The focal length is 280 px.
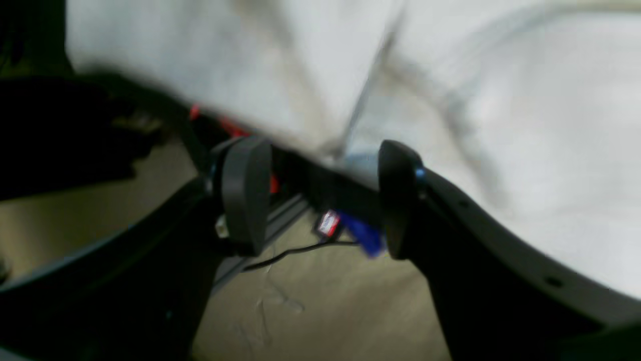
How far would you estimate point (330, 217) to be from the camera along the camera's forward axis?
0.177 m

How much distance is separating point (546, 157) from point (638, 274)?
74mm

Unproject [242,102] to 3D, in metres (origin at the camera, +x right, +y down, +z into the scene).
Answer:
(-0.047, -0.047, 0.163)

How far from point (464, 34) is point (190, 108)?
16.0 centimetres

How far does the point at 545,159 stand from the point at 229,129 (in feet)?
0.547

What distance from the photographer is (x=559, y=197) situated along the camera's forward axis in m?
0.122

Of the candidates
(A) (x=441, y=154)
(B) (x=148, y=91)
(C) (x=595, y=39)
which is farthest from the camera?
(B) (x=148, y=91)

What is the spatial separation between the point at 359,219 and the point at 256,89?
98 mm

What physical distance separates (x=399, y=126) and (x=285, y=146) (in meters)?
0.067

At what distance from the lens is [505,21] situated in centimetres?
10.7

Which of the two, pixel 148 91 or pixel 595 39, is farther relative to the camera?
pixel 148 91

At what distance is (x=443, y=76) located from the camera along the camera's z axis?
0.118 metres

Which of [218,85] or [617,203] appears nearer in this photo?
[617,203]

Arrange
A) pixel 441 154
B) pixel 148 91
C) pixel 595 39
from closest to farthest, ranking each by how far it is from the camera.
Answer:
pixel 595 39 → pixel 441 154 → pixel 148 91

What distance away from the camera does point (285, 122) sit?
159 millimetres

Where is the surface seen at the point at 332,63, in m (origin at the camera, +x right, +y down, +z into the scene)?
(0.006, -0.060, 0.141)

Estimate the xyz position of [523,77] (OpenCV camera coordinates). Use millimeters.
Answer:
(80, -41, 108)

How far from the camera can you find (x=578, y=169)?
0.117 m

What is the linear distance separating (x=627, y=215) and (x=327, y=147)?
0.463 ft

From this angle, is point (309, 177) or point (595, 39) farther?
point (309, 177)

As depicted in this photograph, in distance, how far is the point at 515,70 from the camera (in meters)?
0.107

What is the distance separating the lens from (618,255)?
0.125 m

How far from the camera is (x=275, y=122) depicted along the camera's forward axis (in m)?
0.161
